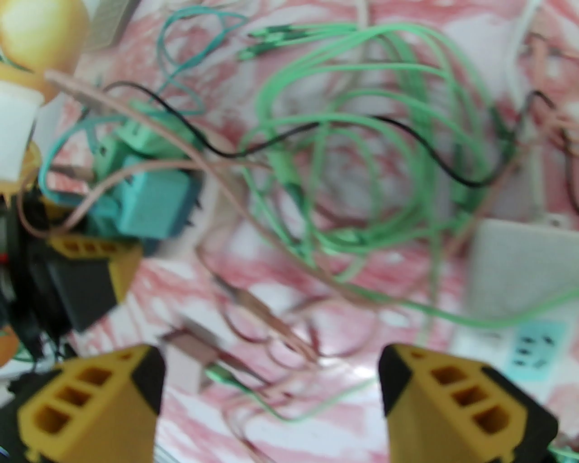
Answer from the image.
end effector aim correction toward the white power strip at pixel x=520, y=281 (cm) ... right by 11, up by 2
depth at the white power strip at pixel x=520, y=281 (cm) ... 10
